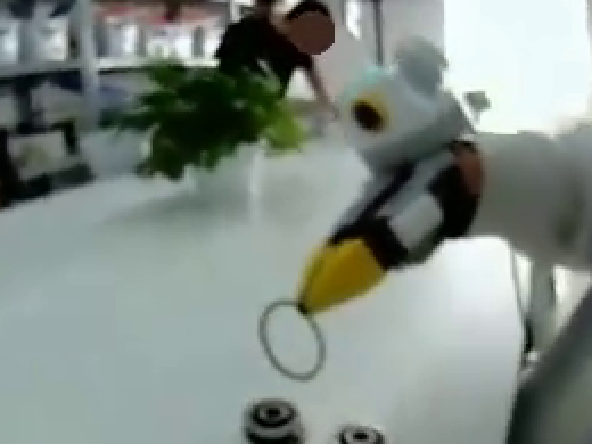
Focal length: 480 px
Prompt: does the spot at x=162, y=12 sit closer to the lens than the spot at x=62, y=185 does
Response: No.

Prompt: Distance of the spot at x=552, y=260 from the lens? Round it.
Response: 0.4m.

Prompt: Please give distance of the spot at x=226, y=297 from the spot at x=101, y=112. Round it.
Response: 2.3m.

Prompt: Tell me if the spot at x=226, y=297 is nearer to the camera than 1.2m.
Response: Yes.

Prompt: Not the pixel distance, the real one: how far is the spot at x=552, y=260 from the spot at x=23, y=219? Round it.
Response: 1.0m.

Prompt: For the log: distance between the spot at x=62, y=185 and the spot at x=433, y=28? Round it.
Response: 4.1m.

Prompt: Which sits further from the lens, the spot at x=433, y=28 or the spot at x=101, y=112?
Response: The spot at x=433, y=28.

